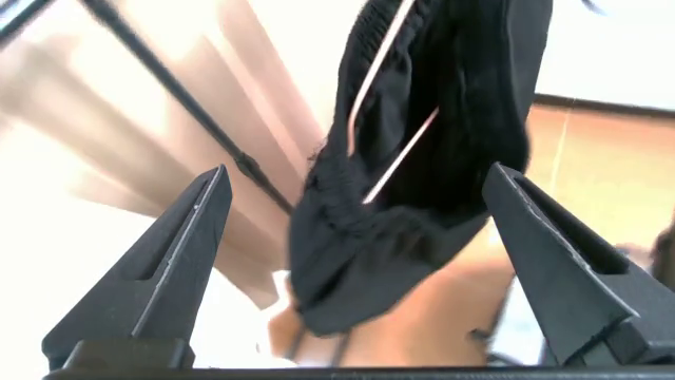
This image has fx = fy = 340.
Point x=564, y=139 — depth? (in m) roughly 1.35 metres
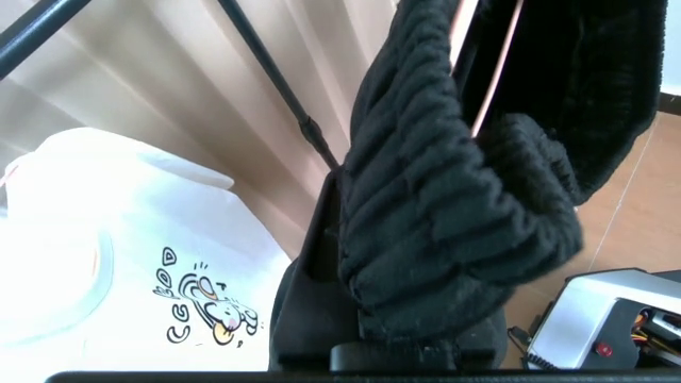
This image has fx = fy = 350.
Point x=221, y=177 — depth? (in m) roughly 0.72 metres
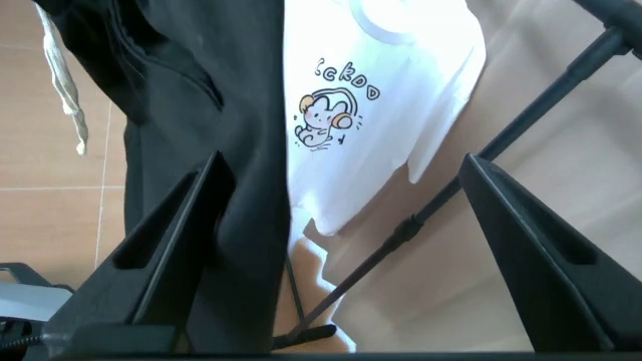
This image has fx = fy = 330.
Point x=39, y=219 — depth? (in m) roughly 1.07 metres
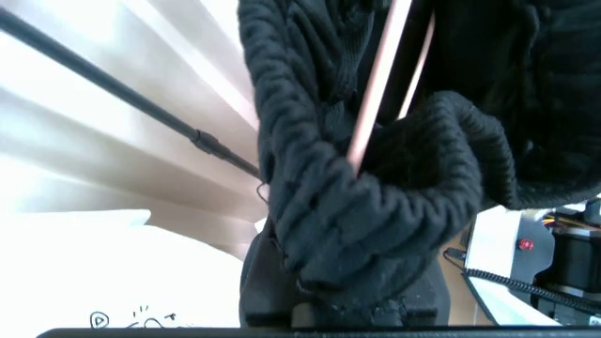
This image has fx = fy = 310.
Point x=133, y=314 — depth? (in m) roughly 0.54 metres
